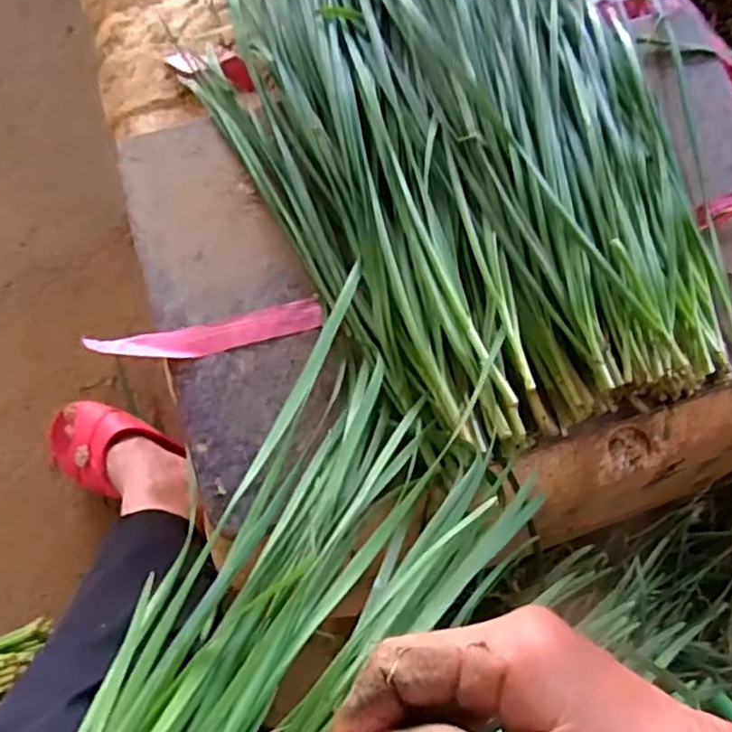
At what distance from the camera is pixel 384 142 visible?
1.421ft

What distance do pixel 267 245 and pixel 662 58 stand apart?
0.317 metres

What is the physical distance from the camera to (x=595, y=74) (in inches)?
17.30

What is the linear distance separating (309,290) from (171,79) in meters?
0.231

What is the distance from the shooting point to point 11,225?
951 millimetres

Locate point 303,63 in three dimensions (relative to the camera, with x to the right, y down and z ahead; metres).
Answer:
(-0.031, -0.199, 0.489)

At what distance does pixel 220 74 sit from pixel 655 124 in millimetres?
306

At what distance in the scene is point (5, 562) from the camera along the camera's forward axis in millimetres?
769

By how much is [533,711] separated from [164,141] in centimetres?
45.0

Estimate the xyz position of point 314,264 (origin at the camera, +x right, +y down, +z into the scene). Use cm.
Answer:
(-2.5, -6.1, 44.2)

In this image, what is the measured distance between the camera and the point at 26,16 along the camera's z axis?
1.065 m

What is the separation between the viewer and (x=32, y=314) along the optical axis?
0.893m

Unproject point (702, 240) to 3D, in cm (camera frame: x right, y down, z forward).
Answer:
(22.9, -8.5, 40.5)

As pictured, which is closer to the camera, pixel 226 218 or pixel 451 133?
pixel 451 133

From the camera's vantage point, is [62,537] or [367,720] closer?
[367,720]

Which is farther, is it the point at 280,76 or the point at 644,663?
the point at 280,76

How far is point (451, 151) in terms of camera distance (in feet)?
1.357

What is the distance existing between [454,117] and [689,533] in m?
0.479

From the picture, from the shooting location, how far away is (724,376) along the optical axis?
0.372m

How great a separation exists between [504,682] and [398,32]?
1.427ft

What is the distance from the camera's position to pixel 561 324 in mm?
352

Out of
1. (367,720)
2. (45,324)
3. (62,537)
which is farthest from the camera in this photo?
(45,324)

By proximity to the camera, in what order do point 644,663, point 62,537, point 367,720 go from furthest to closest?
point 62,537, point 644,663, point 367,720
